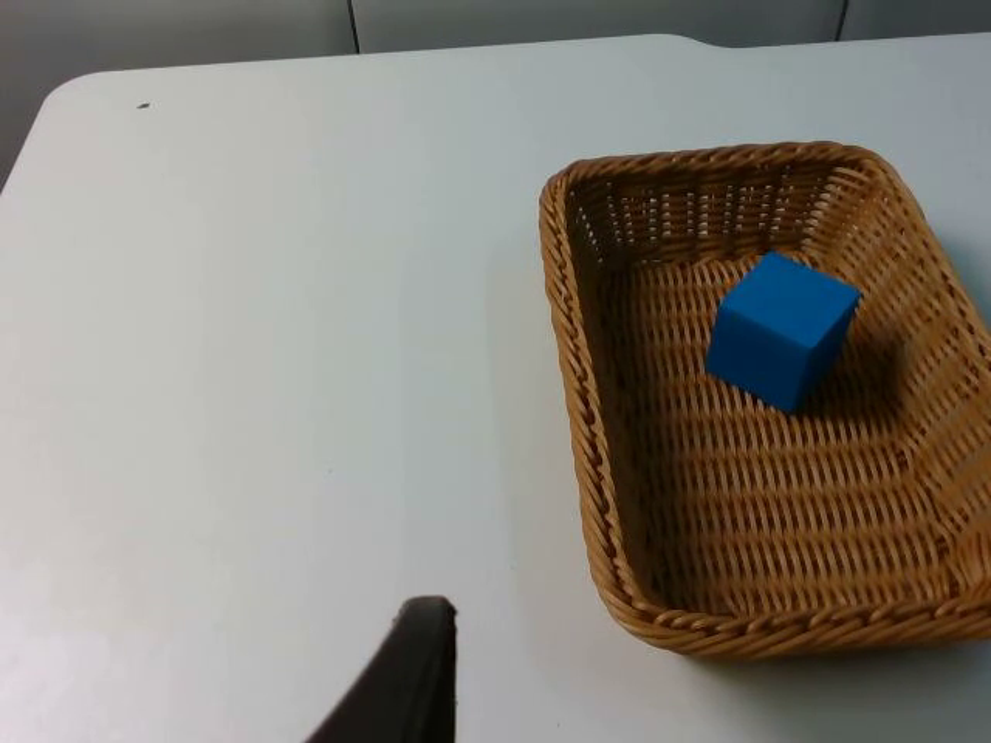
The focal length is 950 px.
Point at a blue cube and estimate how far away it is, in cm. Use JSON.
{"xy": [782, 321], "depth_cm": 46.2}
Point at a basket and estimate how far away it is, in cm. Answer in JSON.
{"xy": [751, 530], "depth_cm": 45.2}
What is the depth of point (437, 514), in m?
0.474
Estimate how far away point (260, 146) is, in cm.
68.6
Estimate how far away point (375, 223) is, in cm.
62.4
